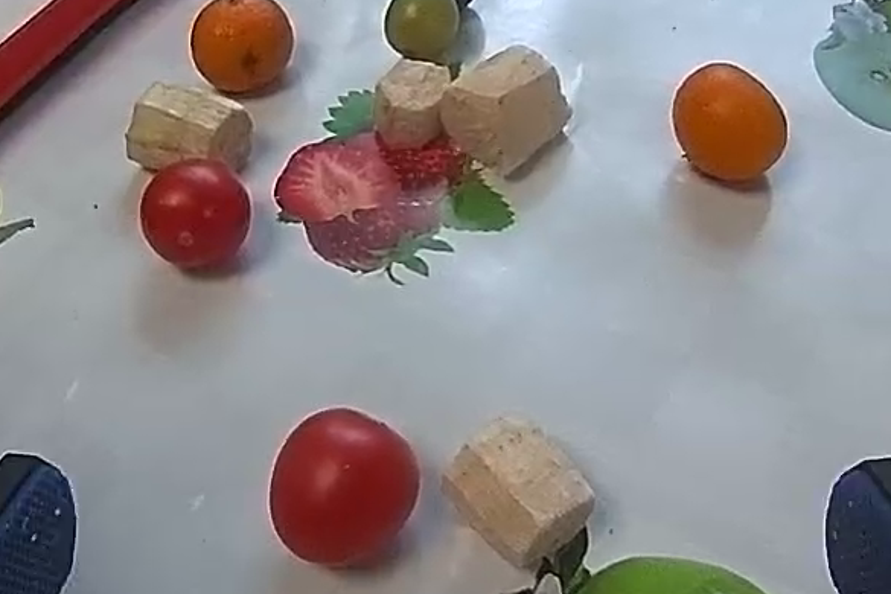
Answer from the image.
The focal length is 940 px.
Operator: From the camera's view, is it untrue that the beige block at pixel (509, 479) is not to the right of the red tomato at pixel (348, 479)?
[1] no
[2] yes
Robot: [2]
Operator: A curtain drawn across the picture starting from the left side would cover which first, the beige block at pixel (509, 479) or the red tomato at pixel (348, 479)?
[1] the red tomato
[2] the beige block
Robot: [1]
